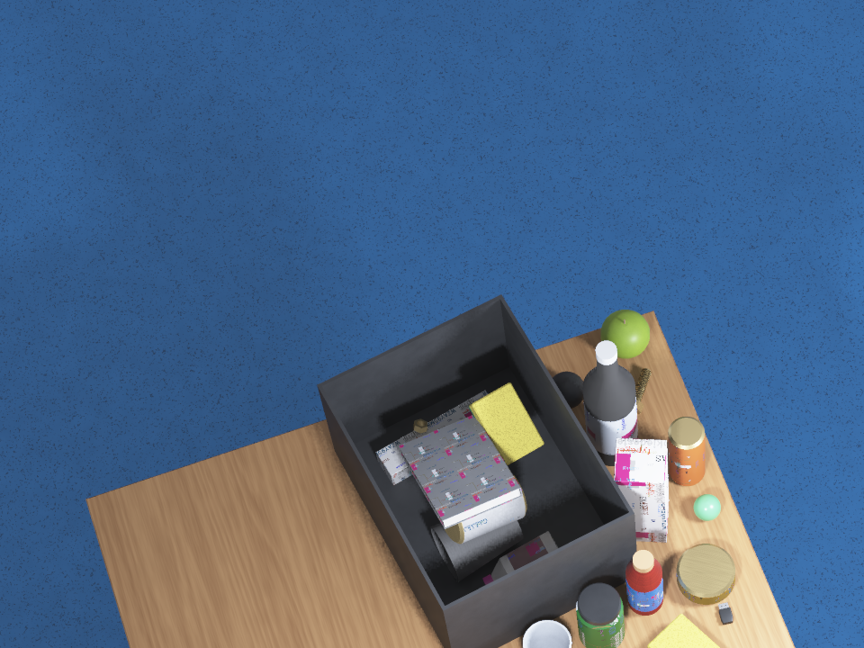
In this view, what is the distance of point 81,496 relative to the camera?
5350mm

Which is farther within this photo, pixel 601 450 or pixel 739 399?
pixel 739 399

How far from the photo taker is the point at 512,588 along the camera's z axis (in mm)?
4043

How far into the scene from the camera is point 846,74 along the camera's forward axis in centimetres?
563.8

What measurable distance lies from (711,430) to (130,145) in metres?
1.295

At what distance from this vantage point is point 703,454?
4.220 m

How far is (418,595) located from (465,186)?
154.0 centimetres

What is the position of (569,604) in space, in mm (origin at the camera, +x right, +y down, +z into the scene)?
(198, 405, 4190)

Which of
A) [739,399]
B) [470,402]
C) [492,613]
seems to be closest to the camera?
[492,613]

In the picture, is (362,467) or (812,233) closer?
(362,467)

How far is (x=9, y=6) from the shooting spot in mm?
5886

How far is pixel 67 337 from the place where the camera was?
551.1 cm

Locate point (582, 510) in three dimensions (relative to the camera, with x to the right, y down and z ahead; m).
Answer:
(0.222, 0.275, 4.282)

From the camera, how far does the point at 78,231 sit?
5620 mm

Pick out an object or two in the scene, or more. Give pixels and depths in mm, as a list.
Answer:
- box [644,484]: 4078 mm
- jar [600,616]: 4080 mm

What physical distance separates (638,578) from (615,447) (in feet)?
0.784

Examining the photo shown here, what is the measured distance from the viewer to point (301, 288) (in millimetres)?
5518

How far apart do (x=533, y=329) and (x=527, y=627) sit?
4.325ft
